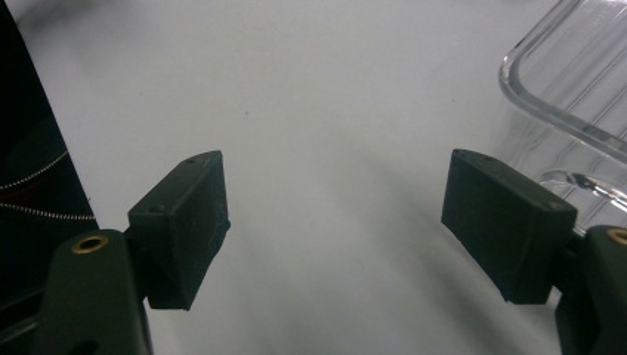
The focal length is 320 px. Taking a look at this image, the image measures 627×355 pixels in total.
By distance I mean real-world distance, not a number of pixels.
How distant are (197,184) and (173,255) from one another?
20 mm

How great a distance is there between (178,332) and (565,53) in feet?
0.71

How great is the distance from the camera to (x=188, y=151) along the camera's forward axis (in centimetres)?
19.4

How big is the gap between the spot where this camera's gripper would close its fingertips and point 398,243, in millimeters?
40

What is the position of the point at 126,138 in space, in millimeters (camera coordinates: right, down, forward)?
(-128, -27, 219)

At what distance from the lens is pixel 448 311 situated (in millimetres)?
119

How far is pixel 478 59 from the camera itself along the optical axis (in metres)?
0.15

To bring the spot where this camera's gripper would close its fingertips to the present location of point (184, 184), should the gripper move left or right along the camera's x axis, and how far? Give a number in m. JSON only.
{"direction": "left", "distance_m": 0.042}

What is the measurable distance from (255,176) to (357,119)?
0.201 feet

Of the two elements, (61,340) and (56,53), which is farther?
(56,53)

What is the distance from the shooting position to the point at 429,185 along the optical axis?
139 millimetres

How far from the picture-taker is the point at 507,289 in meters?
0.07

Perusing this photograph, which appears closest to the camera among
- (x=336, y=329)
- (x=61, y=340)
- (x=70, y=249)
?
(x=61, y=340)

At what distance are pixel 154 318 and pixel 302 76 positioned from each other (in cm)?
15.1

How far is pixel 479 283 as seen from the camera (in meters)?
0.12

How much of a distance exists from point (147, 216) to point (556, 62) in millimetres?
170

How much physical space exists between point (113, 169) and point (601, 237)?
0.791ft

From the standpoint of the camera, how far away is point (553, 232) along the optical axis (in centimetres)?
6.5

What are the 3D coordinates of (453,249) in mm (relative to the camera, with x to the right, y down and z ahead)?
(55, 28, 126)

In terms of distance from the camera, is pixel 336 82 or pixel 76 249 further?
pixel 336 82

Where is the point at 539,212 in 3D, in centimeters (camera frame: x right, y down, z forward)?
(4.6, 0.7, 6.5)

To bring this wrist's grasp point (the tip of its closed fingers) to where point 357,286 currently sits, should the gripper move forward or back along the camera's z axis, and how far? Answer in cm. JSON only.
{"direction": "forward", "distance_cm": 2.1}

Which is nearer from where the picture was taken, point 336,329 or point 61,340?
point 61,340

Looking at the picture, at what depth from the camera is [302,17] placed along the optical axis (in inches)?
8.13

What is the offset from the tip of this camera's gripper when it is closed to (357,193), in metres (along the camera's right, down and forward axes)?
(0.011, 0.001, 0.036)

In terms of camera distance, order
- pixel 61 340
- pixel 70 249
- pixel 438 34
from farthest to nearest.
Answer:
pixel 438 34, pixel 70 249, pixel 61 340

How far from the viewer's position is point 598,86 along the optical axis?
13.0 centimetres
